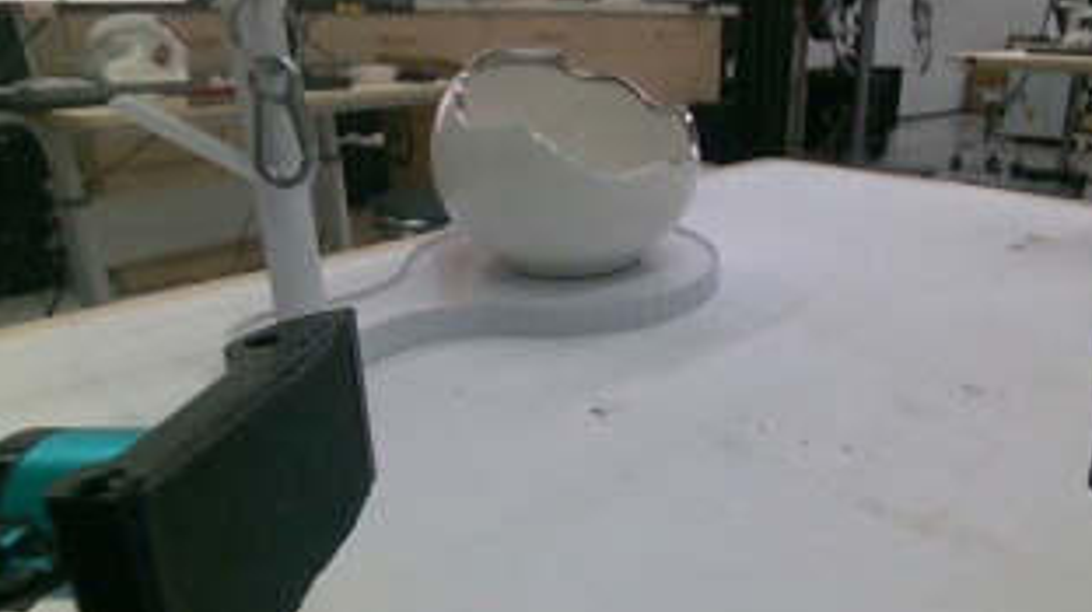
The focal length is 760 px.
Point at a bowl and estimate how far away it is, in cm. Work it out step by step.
Location: (554, 208)
Endpoints: (438, 108), (672, 226)
Size in pixels = √((672 − 438)² + (226 − 108)²) = 262 px
Actual size ≈ 12.5 cm
Depth = focal length × actual size / size in pixels = 760 × 12.5 / 262 = 36.3 cm
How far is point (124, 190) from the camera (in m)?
1.677
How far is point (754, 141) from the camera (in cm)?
161.0
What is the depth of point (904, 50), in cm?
419.3
